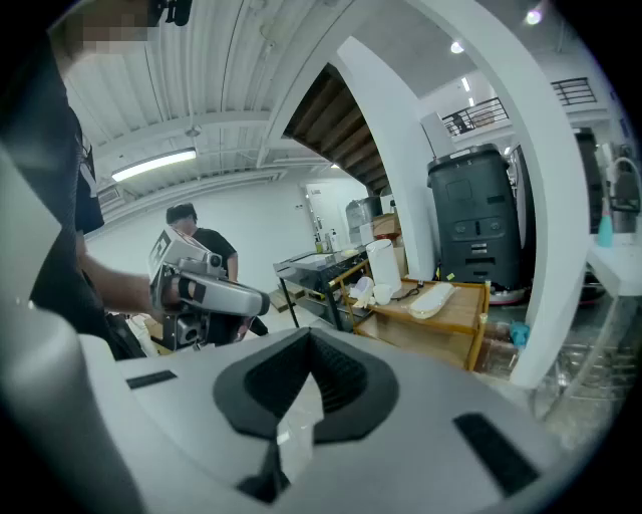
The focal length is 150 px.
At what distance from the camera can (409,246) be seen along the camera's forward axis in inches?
40.43

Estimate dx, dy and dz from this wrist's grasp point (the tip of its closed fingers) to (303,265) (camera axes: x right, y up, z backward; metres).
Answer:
(-0.070, -0.012, -0.979)

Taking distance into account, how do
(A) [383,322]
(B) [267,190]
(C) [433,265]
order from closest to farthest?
(A) [383,322]
(C) [433,265]
(B) [267,190]

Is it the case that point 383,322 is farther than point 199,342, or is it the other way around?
point 383,322

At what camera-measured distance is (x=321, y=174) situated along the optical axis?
3949 millimetres

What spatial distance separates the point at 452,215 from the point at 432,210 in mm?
479

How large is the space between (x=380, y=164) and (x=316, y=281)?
262.6 cm

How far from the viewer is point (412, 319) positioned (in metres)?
0.501

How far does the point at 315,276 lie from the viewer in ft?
2.962

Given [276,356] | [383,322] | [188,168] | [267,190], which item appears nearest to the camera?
[276,356]

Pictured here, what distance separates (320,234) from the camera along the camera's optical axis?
152.76 inches

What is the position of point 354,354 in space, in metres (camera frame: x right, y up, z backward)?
(0.021, -0.051, -0.070)

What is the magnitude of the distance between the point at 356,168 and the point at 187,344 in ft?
10.866

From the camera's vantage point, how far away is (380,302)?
674 mm

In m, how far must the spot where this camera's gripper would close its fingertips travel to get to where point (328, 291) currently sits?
0.764

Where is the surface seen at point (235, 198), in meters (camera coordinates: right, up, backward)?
(-1.712, 1.266, -2.974)

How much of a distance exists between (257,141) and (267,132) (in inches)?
19.99

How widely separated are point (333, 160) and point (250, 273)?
2.796 metres

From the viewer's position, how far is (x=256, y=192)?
319.9 cm

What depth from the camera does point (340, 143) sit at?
85.52 inches

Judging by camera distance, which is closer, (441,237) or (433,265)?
(441,237)

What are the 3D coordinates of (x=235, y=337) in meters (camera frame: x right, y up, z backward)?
(-0.106, -0.110, -0.177)

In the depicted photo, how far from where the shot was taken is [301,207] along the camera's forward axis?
12.186 feet

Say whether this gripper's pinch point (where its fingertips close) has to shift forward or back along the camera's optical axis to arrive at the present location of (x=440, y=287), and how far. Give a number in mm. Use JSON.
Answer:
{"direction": "forward", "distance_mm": 452}

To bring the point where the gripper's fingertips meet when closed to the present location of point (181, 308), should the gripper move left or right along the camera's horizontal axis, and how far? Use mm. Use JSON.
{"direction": "left", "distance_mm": 170}

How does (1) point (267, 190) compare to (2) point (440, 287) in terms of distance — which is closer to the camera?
(2) point (440, 287)

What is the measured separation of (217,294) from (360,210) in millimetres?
2401
